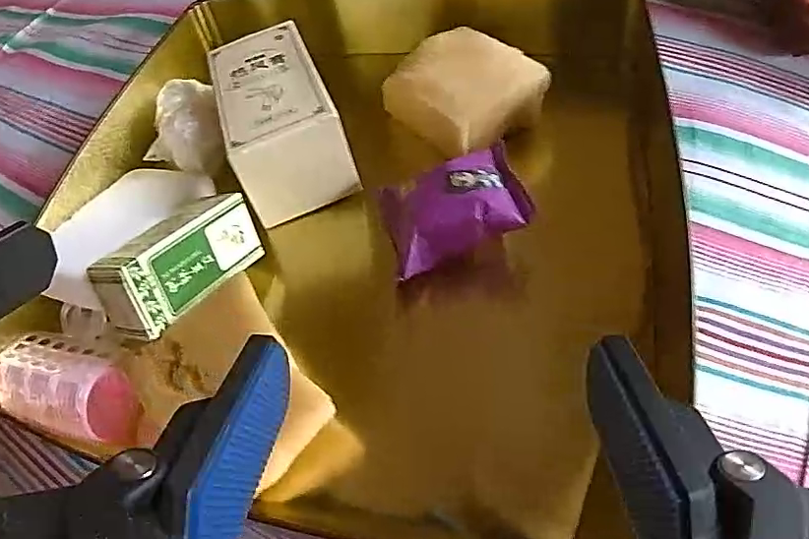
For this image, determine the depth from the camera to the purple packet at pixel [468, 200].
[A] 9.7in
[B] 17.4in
A
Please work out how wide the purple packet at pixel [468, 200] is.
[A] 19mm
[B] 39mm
B
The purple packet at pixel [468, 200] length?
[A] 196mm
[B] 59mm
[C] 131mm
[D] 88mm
B
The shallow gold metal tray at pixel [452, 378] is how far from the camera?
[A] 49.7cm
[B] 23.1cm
B
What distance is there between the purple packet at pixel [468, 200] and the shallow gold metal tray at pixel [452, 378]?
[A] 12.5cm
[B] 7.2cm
B
